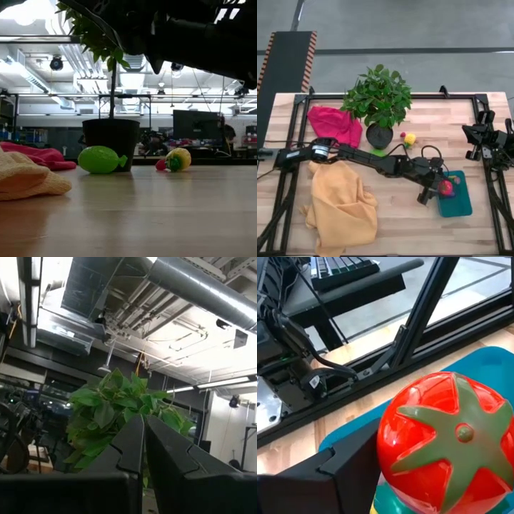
Which of the two, the spot at pixel (291, 487) or the spot at pixel (291, 353), is further from the camera?
Answer: The spot at pixel (291, 353), by depth.
Which of the two, the spot at pixel (479, 330) or the tomato at (451, 441), is further from the camera?
Answer: The spot at pixel (479, 330), by depth.
depth from camera for the spot at pixel (266, 411)
(Unit: centimetres) Roughly is fine.
Answer: About 40 cm.
The spot at pixel (506, 325) to the tomato at (451, 441), how far? (Unit: centimetres) Roughly is fine.
Answer: Looks like 41 cm.
How far off is the spot at pixel (400, 342) from whoever took this picture? (Unit: centimetres) Roughly is fine.
Answer: About 37 cm.
What's the camera depth reading for the spot at pixel (506, 325)? (Unit: centimetres) Roughly is fine.
Answer: Estimated at 40 cm.
How far back from the lens is the spot at pixel (298, 433)? (Unit: centimetres) Roughly is fine.
Answer: Roughly 39 cm.
need distance the spot at pixel (291, 353) to the spot at pixel (298, 433)
(Unit: centimetres) Roughly is fine.
Answer: Somewhere around 15 cm.
